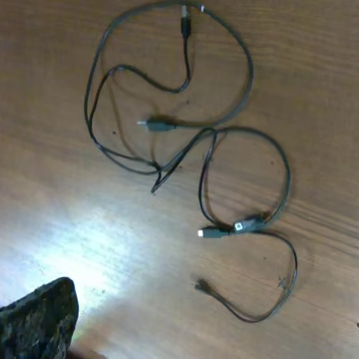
Seen from the camera, of the surface at (266, 309) and the brown wooden tabletop located at (101, 263) the further one is the brown wooden tabletop located at (101, 263).
Seen from the camera, of the surface at (329, 211) and the surface at (198, 169) the further one is the surface at (198, 169).
Seen from the camera, of the surface at (35, 46) and the surface at (311, 48) the further one is the surface at (35, 46).
Seen from the camera, of the surface at (330, 279) and the surface at (73, 140) the further one is the surface at (73, 140).
